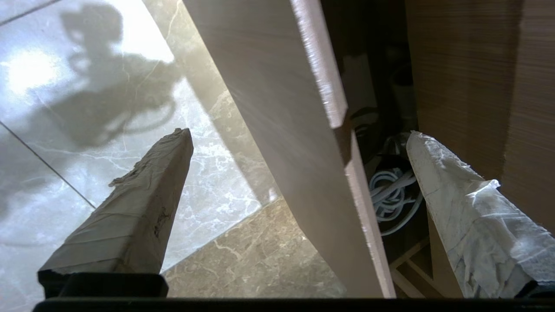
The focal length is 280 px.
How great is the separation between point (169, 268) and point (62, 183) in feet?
1.088

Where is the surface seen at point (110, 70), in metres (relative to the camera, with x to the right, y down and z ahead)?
(-0.307, -0.156, 0.507)

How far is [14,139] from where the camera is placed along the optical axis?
19.07 inches

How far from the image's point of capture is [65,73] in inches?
18.90

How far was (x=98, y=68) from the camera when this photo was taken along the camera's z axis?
0.498m

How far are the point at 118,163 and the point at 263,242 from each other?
0.374 meters

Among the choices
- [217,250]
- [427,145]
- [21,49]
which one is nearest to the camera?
[427,145]

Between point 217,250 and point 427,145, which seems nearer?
point 427,145

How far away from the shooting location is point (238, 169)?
70.3 cm

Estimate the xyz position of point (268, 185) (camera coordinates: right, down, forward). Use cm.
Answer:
(-2.9, 7.9, 76.3)

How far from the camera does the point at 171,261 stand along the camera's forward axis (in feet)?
2.374

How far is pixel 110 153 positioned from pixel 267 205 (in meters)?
0.403

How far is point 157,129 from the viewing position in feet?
1.910

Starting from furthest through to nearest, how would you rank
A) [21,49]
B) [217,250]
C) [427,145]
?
[217,250]
[21,49]
[427,145]

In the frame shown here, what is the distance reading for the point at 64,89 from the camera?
0.488 m

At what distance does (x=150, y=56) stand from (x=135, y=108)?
4.15 inches

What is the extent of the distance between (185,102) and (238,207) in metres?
0.310

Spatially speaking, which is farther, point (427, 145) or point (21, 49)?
point (21, 49)

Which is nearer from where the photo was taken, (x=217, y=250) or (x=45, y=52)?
(x=45, y=52)

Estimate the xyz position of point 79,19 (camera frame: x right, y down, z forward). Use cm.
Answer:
(-33.2, -22.6, 46.1)

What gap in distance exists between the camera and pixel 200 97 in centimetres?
59.6

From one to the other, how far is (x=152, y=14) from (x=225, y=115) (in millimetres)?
237

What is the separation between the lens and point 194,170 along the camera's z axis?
657 mm
